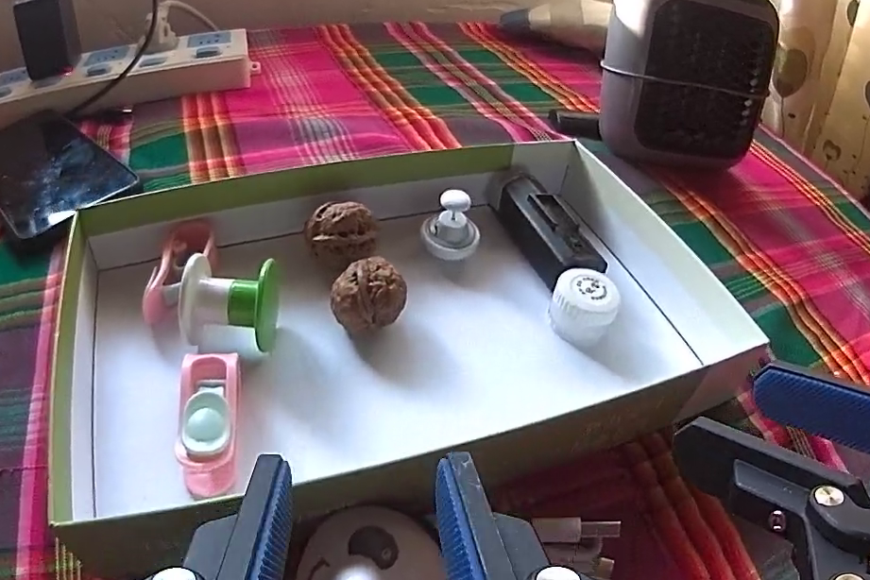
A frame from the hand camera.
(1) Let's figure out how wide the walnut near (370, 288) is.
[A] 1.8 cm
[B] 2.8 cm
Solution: [B] 2.8 cm
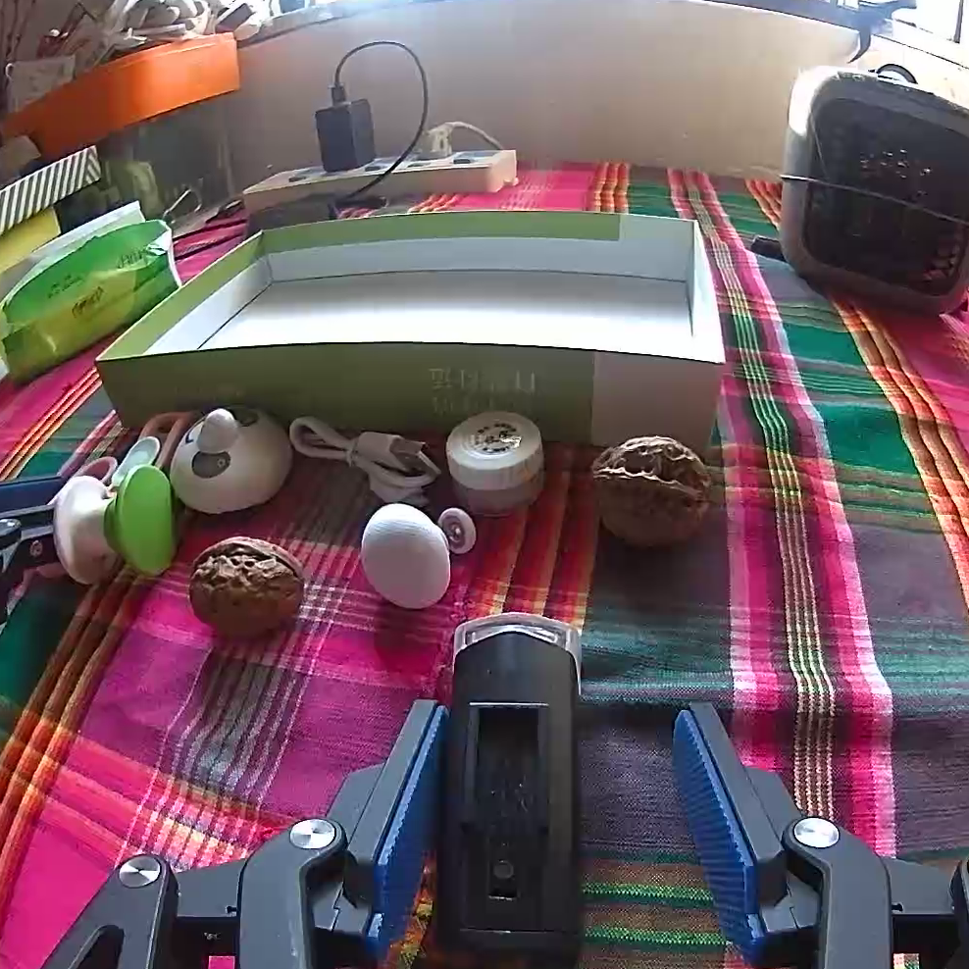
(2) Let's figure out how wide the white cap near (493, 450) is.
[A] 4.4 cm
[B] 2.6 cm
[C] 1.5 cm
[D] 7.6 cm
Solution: [B] 2.6 cm
